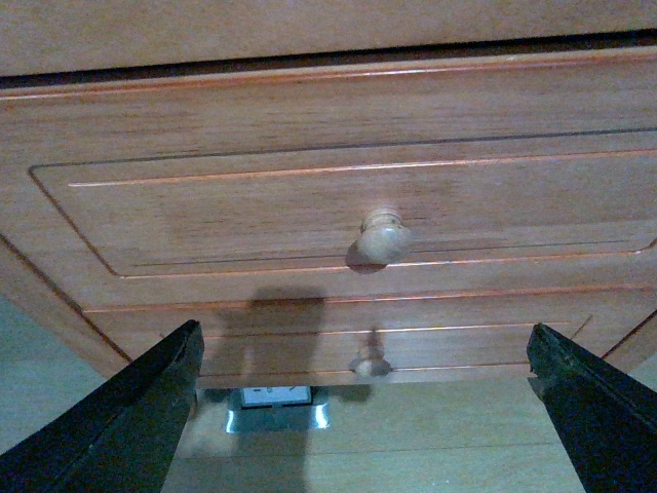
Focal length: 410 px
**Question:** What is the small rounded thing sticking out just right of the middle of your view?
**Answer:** It's a pale, round drawer knob.

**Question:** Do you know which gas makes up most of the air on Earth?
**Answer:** Nitrogen.

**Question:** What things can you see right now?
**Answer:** Wooden drawers, round knobs, the floor, a shiny metal object and my black gripper fingers.

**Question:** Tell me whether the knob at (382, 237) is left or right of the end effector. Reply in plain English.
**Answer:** Right.

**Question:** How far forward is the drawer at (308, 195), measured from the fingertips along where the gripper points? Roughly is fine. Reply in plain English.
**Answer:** Approx. 8cm.

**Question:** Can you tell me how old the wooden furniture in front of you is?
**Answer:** No, I can't tell its age from what I see.

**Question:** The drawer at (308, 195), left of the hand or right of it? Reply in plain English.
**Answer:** My answer: left.

